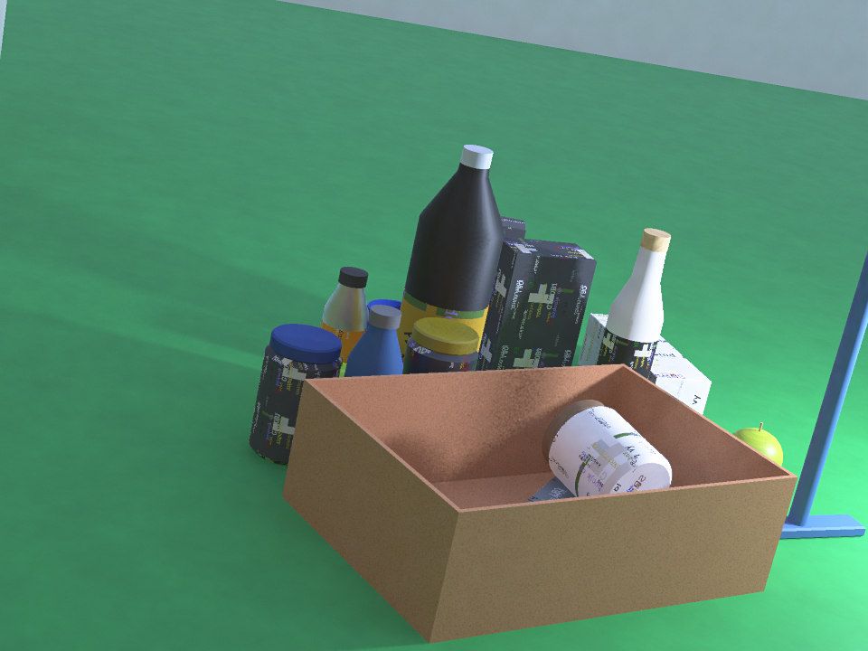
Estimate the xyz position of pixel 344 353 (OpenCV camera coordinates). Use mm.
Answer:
(-95, 30, 1781)

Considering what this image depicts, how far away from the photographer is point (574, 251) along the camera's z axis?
1.911 meters

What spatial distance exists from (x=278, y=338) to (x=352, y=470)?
195 millimetres

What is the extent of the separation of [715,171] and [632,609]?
1.908 meters

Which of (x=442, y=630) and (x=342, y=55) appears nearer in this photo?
(x=442, y=630)

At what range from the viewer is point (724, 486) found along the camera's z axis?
59.01 inches

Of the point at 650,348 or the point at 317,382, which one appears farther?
the point at 650,348

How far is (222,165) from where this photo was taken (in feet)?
8.570

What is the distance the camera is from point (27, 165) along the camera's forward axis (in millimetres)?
2400

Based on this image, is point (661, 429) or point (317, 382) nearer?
point (317, 382)

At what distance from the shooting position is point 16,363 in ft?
5.701

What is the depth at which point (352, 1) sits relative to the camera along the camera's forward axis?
414.7cm

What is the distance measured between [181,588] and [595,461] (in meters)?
0.404

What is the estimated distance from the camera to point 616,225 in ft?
9.006

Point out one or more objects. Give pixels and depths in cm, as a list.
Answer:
- box (535, 305): 189.0 cm

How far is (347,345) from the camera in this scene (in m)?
1.779

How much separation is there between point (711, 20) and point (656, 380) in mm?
2628

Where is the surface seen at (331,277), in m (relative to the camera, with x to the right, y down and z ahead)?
(-0.134, -0.063, 2.206)
